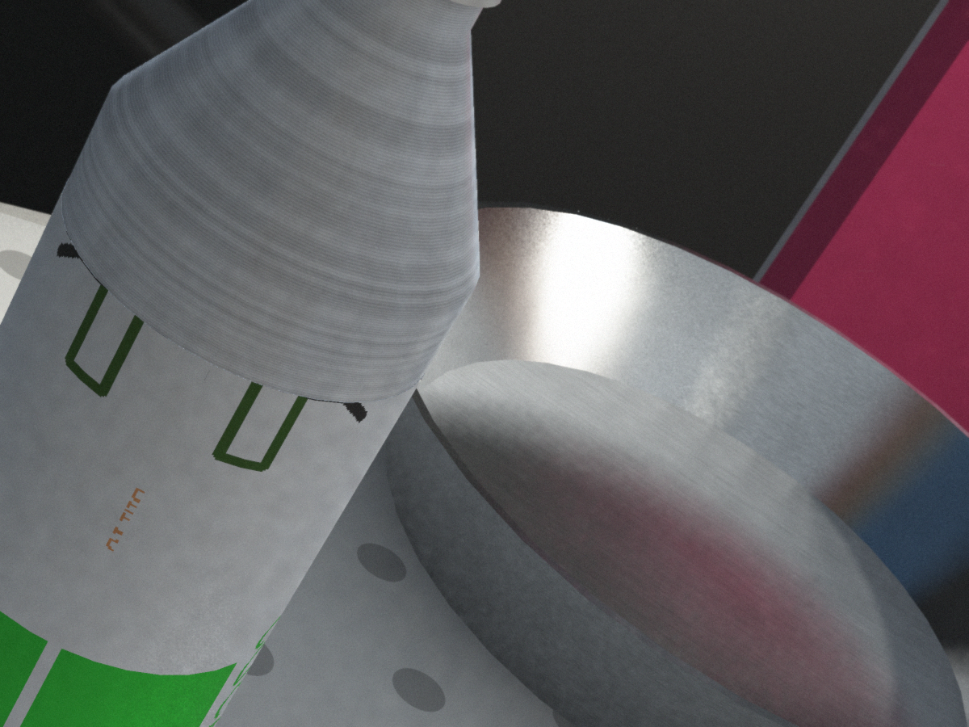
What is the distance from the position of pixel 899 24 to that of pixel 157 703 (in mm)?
735

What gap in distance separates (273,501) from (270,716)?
117 mm

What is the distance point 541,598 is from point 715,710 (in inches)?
1.88

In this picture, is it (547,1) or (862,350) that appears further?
(547,1)

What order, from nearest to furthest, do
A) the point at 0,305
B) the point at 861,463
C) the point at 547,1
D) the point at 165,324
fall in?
the point at 165,324 < the point at 0,305 < the point at 861,463 < the point at 547,1

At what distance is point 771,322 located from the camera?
662 millimetres

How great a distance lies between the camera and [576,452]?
598 mm

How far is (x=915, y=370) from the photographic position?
5.798 feet

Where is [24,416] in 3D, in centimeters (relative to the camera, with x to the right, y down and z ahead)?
(-7.7, 0.9, 33.6)

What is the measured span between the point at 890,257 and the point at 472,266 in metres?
1.374

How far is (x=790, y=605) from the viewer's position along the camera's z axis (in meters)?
0.587

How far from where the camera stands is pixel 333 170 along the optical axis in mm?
312

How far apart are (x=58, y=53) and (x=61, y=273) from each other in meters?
0.557

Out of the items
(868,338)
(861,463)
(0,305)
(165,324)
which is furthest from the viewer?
(868,338)

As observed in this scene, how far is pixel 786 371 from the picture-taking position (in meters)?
0.661

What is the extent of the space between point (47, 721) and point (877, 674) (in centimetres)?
29.6

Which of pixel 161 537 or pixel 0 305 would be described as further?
pixel 0 305

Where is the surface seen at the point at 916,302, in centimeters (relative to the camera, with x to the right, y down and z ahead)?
(36.9, -5.2, 171.3)

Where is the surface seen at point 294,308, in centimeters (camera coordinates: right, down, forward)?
(-3.0, -0.9, 31.4)

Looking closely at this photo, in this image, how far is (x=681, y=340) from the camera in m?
0.656

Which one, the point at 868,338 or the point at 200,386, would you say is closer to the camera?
the point at 200,386

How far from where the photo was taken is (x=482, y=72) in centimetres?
94.0

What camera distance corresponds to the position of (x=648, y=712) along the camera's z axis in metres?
0.471
